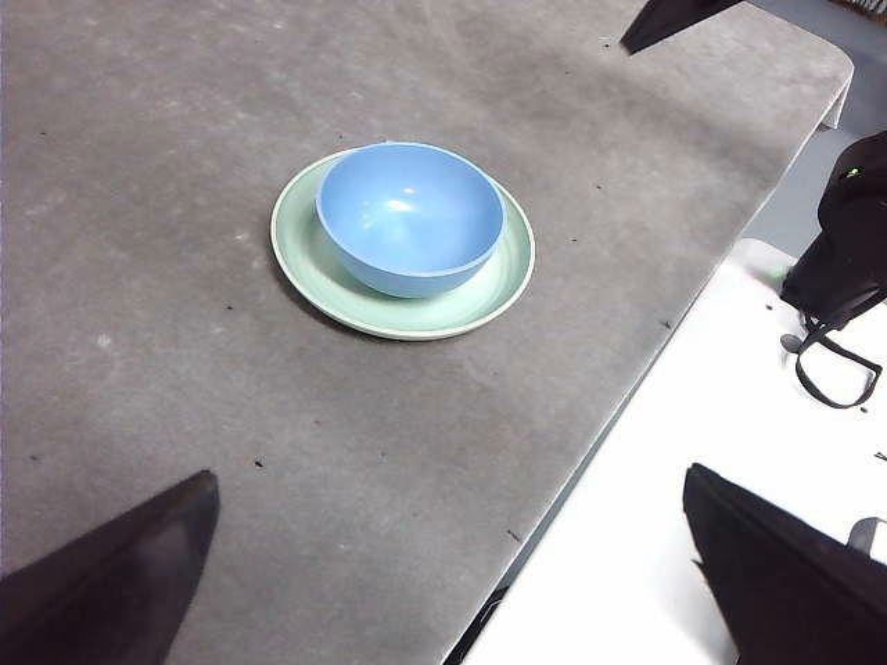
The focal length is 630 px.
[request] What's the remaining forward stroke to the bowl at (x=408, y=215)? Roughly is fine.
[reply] Around 40 centimetres forward.
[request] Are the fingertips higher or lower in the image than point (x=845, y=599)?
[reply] In the image, the fingertips appear higher than point (x=845, y=599).
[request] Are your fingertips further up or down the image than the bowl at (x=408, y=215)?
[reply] The fingertips are further down in the image.
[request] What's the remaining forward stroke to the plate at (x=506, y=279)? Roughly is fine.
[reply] Around 37 centimetres forward.
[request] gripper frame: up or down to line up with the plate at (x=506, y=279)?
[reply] Shift down.
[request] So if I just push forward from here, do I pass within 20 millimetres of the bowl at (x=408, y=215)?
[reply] No
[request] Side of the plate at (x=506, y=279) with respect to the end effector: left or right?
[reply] The answer is right.
